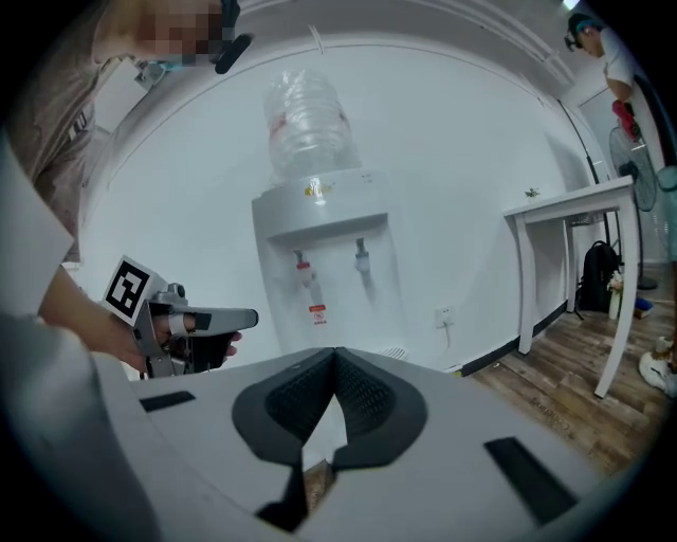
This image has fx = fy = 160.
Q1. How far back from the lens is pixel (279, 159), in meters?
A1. 0.361

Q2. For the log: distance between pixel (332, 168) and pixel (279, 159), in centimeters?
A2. 14.5

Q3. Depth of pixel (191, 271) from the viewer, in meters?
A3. 0.610

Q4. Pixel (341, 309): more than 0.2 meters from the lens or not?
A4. Yes

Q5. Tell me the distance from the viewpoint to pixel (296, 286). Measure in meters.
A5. 0.340

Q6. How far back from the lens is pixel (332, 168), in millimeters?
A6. 369

